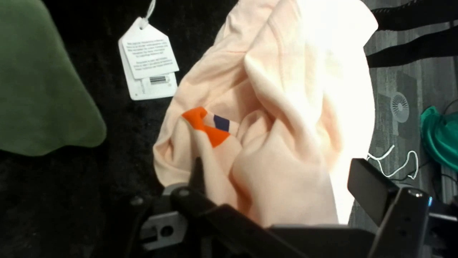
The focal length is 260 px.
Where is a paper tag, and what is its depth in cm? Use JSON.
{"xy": [147, 46], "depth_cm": 17.9}
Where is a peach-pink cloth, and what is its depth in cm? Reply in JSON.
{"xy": [271, 113], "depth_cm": 16.0}
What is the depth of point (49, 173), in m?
0.14
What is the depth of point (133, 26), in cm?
17.6
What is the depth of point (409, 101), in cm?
193.1
